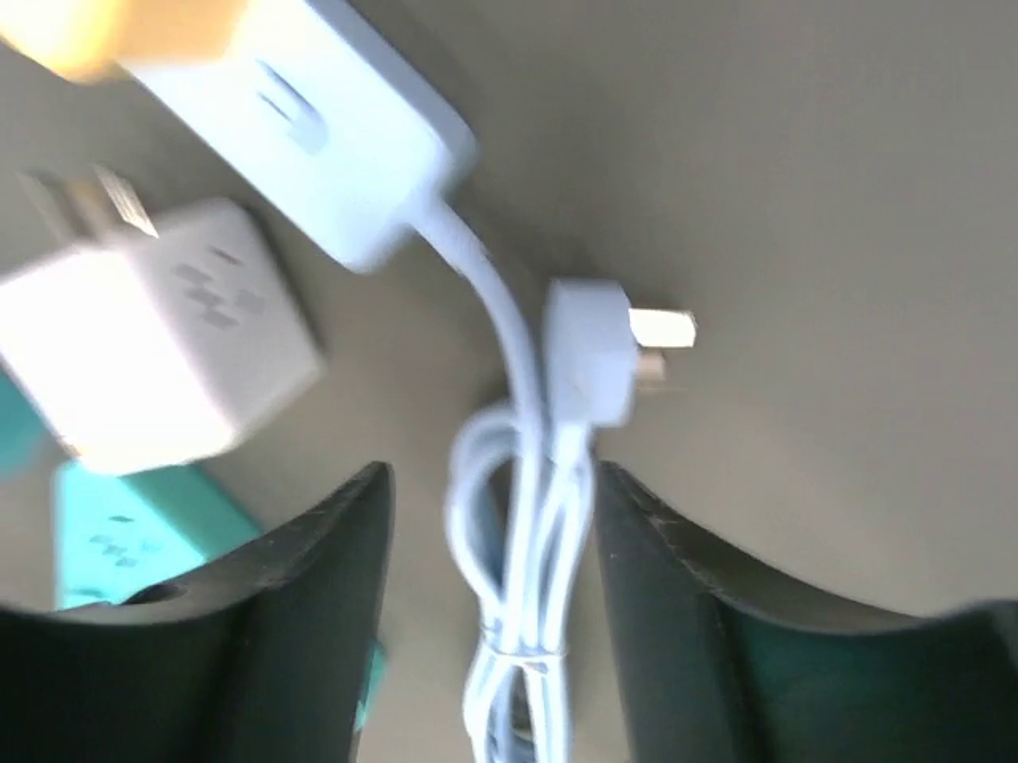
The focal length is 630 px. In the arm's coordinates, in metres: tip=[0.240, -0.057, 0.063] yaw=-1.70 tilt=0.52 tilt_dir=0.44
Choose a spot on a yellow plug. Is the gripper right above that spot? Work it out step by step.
Yellow plug: at (80, 38)
Going straight down, the gripper lands at: (521, 422)
Offset right in the image ≈ -0.066 m
Offset up in the image ≈ 0.090 m
Image right, in the arm's axes = (cos(yaw), sin(yaw)) = (cos(-1.70), sin(-1.70)) = (-0.129, -0.992)
Image up, in the arm's axes = (-sin(yaw), cos(yaw)) = (0.992, -0.129)
Move = offset right × image right + offset up × image up = -0.066 × (-0.129, -0.992) + 0.090 × (0.992, -0.129) = (0.098, 0.054) m
New position = tip + move = (0.240, -0.057) + (0.098, 0.054) = (0.338, -0.003) m
Distance to move = √(0.098² + 0.054²) = 0.112 m
Lined up (within 0.02 m)? 0.112 ≥ 0.02, so no
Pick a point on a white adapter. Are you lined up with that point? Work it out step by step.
White adapter: at (153, 348)
Going straight down, the gripper lands at: (521, 422)
Offset right in the image ≈ -0.086 m
Offset up in the image ≈ 0.024 m
Image right, in the arm's axes = (cos(yaw), sin(yaw)) = (cos(-1.70), sin(-1.70)) = (-0.129, -0.992)
Image up, in the arm's axes = (-sin(yaw), cos(yaw)) = (0.992, -0.129)
Move = offset right × image right + offset up × image up = -0.086 × (-0.129, -0.992) + 0.024 × (0.992, -0.129) = (0.035, 0.082) m
New position = tip + move = (0.240, -0.057) + (0.035, 0.082) = (0.275, 0.025) m
Distance to move = √(0.035² + 0.082²) = 0.089 m
Lined up (within 0.02 m)? 0.089 ≥ 0.02, so no
